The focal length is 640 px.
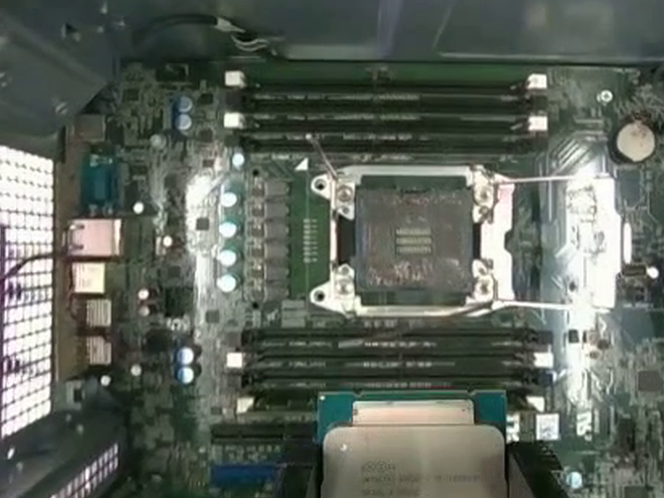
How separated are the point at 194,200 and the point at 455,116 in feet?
0.456

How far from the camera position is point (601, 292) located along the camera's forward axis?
10.72 inches

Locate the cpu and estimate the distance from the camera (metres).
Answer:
[413,489], 0.146 metres

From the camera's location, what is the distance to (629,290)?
1.044ft

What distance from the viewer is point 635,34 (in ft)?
0.895

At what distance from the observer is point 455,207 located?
31.8 cm

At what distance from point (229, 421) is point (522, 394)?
14.7 cm

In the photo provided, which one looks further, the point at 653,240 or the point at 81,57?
the point at 653,240

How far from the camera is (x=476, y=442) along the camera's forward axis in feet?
0.473

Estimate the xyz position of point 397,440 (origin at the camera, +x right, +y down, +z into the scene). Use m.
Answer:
(0.015, 0.044, 0.146)

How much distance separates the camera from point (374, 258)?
320 millimetres

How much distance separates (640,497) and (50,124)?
1.086 ft

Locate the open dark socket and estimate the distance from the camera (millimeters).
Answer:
(413, 239), 320 millimeters

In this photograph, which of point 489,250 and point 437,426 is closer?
point 437,426

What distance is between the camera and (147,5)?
0.251 metres

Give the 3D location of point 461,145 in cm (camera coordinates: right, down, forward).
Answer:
(6.6, -5.2, 31.9)

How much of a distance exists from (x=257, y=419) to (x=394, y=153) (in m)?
0.150

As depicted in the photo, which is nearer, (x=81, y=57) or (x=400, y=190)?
(x=81, y=57)

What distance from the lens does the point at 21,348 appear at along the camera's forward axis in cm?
26.5
